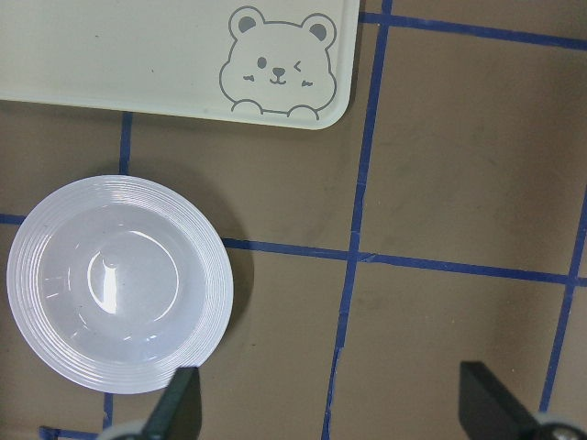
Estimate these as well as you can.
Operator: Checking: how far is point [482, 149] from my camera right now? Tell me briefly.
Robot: Seen from the camera, point [482, 149] lies at a depth of 434 mm.
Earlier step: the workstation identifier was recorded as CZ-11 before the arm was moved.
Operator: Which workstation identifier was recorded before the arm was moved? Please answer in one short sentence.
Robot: The recorded workstation identifier was CZ-11.
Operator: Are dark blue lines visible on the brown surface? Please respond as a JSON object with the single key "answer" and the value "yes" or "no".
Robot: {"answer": "yes"}
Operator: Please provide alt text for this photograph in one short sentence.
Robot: A round, pale plate and a white tray with a winking bear drawing rest on a brown surface.
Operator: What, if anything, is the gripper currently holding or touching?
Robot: Nothing
